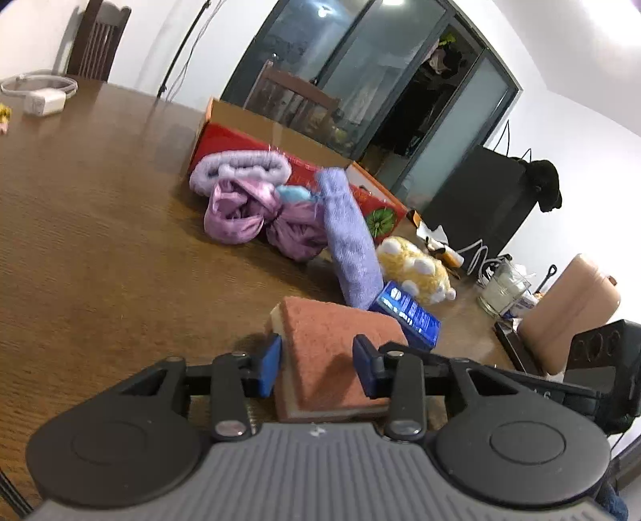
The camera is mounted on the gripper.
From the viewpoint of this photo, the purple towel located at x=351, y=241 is 264 mm away.
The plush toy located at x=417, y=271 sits 309 mm from the camera.
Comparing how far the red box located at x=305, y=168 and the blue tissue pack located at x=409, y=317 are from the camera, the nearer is the blue tissue pack.
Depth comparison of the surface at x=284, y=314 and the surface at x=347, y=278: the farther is the surface at x=347, y=278.
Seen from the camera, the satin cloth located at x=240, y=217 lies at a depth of 268 mm.
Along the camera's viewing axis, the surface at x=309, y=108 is 1424 mm out.
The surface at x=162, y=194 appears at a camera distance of 258 mm.
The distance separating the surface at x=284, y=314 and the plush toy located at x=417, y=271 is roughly 196 mm.
